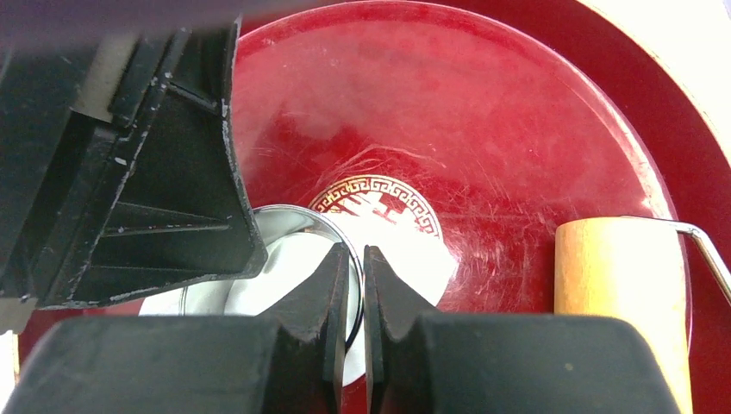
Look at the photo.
Let me know the depth of the point at 673,265. Answer in a sentence.
In camera coordinates, the point at 673,265 has a depth of 13.0cm.

Let me know the depth of the point at 335,122. Answer in a sentence.
In camera coordinates, the point at 335,122 has a depth of 19.9cm.

Let me know the depth of the point at 46,92. Answer in a sentence.
In camera coordinates, the point at 46,92 has a depth of 6.5cm.

Let me know the depth of the point at 297,393. Answer in a sentence.
In camera coordinates, the point at 297,393 has a depth of 5.3cm.

Let me know the depth of the point at 603,223. Answer in a sentence.
In camera coordinates, the point at 603,223 has a depth of 13.5cm.

Let me know the depth of the point at 423,197. Answer in a sentence.
In camera coordinates, the point at 423,197 has a depth of 18.3cm.

